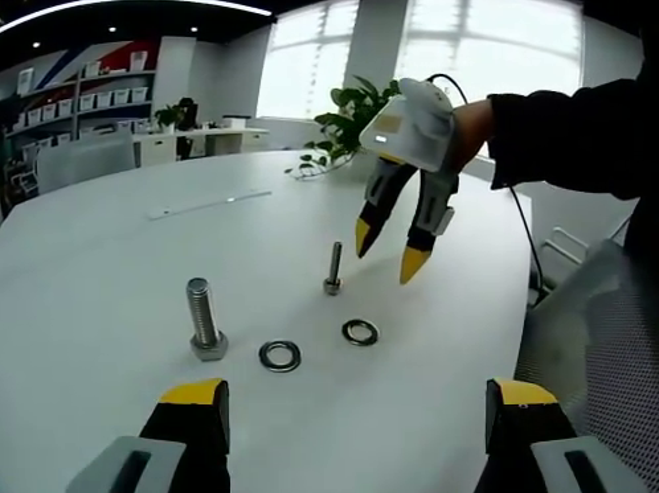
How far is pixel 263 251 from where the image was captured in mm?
390

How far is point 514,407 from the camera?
69mm

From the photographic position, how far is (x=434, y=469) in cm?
13.5

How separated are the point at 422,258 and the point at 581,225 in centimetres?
226.1

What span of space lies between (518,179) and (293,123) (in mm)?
3752

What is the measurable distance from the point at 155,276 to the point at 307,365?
222 mm

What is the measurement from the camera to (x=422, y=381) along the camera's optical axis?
8.29 inches

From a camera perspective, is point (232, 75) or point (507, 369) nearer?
point (507, 369)

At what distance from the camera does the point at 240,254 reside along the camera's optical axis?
1.231 feet

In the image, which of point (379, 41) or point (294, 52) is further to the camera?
point (294, 52)

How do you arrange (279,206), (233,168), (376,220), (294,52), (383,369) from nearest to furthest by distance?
(383,369), (376,220), (279,206), (233,168), (294,52)

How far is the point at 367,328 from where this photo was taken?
26.7 centimetres

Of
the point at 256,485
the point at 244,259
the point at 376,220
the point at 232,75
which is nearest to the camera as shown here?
the point at 256,485

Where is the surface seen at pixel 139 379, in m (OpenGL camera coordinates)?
(-0.156, -0.104, -0.169)

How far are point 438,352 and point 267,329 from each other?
6.58 inches

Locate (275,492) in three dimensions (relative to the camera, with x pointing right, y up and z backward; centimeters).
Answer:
(-3.5, -14.5, -11.7)

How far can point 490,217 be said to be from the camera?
0.78 m

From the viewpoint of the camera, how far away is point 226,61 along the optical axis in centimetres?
443.7

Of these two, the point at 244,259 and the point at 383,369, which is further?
the point at 244,259

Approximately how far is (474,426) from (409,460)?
0.07 metres

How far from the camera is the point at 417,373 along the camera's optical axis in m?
0.22

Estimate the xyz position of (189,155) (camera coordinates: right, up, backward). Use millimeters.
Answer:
(-1773, 1167, -3106)

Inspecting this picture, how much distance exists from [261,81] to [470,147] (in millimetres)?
4668
